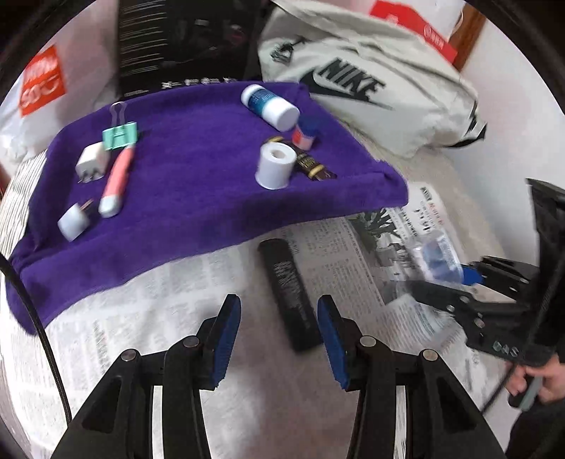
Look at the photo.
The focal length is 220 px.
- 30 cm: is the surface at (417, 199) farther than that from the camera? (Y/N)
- N.
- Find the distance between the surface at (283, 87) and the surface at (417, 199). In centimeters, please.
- 23 cm.
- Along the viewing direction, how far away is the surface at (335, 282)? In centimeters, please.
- 16 cm.
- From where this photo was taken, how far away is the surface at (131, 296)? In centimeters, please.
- 12 cm.
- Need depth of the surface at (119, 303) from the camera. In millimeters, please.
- 114 mm.
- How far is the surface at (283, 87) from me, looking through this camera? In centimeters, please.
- 24 cm.
